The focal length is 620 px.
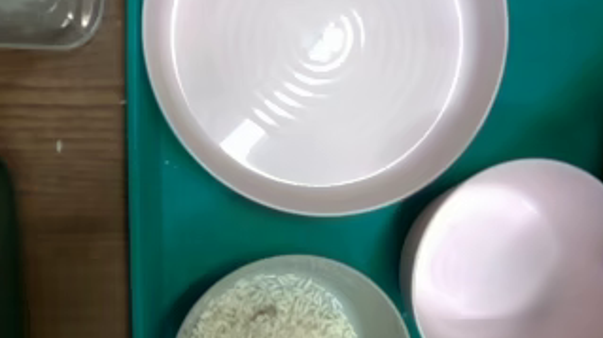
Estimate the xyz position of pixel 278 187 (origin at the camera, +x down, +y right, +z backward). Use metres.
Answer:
(0.010, -0.013, -0.324)

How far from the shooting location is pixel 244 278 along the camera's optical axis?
314mm

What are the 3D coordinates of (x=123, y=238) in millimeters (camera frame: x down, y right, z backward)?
(37, -95, -318)

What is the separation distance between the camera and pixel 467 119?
33.9cm

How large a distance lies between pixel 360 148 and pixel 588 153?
0.14 meters

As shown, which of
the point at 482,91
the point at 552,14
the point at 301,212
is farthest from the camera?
the point at 552,14

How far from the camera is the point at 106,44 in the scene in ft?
1.04

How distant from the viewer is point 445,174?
1.164 ft

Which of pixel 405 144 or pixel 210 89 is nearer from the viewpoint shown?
pixel 210 89

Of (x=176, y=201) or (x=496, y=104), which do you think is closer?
(x=176, y=201)

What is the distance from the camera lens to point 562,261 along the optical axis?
347mm

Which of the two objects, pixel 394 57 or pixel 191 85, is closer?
pixel 191 85

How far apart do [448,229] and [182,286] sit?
5.82 inches

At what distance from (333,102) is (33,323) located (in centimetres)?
19.9

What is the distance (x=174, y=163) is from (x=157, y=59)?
0.05 m

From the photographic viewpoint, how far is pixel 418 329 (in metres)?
0.31

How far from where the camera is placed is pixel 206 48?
320mm

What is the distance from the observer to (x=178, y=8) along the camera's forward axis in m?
0.31

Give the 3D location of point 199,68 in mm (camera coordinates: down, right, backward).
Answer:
(-51, -53, -319)

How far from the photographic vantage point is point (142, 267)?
310 millimetres

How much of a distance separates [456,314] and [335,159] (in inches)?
4.38

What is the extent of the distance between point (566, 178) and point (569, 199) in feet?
0.05

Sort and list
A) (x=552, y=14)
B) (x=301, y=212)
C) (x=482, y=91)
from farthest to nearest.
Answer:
(x=552, y=14) > (x=482, y=91) > (x=301, y=212)
